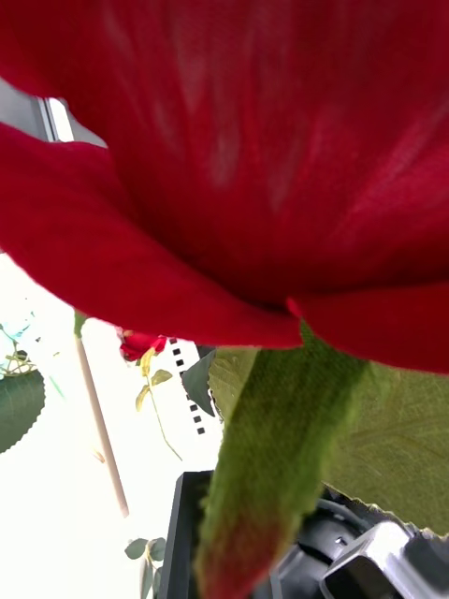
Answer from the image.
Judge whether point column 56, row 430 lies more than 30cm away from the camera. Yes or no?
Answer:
Yes
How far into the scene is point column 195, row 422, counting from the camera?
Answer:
It's 78.3cm away.
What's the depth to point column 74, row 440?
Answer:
Estimated at 49.7cm.
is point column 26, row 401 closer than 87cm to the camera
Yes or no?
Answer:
Yes
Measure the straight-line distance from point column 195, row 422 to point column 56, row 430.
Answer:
About 36.2cm apart.
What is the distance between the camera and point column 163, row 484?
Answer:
Around 66.3cm.
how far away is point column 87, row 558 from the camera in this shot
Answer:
Estimated at 44.5cm.
